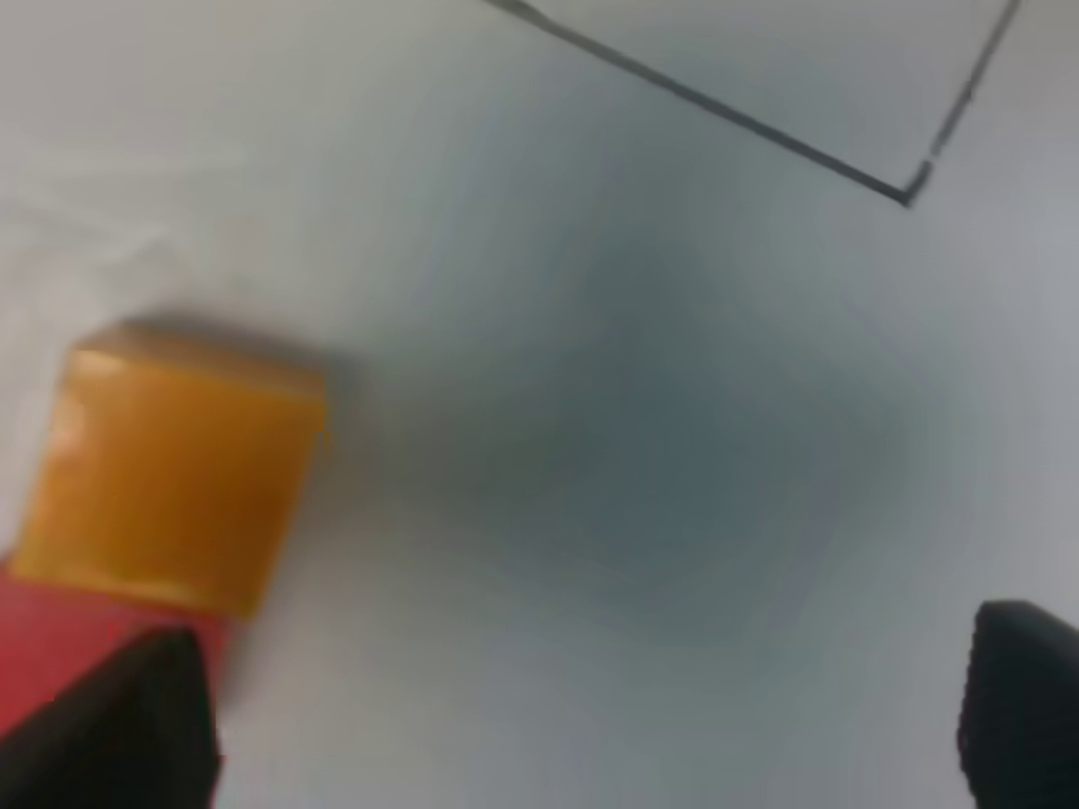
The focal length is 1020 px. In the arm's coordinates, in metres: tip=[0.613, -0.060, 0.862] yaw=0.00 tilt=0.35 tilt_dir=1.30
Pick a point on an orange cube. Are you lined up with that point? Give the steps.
Orange cube: pixel (177, 481)
Where the gripper would land: (492, 520)
Error right in the image ≈ -0.056 m
Error up in the image ≈ 0.014 m
Image right, in the arm's axes = (cos(yaw), sin(yaw)) = (cos(0.00), sin(0.00)) = (1.000, 0.000)
Image up, in the arm's axes = (-sin(yaw), cos(yaw)) = (0.000, 1.000)
Move = error right × image right + error up × image up = -0.056 × (1.000, 0.000) + 0.014 × (0.000, 1.000) = (-0.056, 0.014) m
Goal = tip + move = (0.613, -0.060) + (-0.056, 0.014) = (0.557, -0.046) m
Length of the move = √((-0.056)² + 0.014²) = 0.058 m
Lined up (within 0.02 m)? 0.058 ≥ 0.02, so no
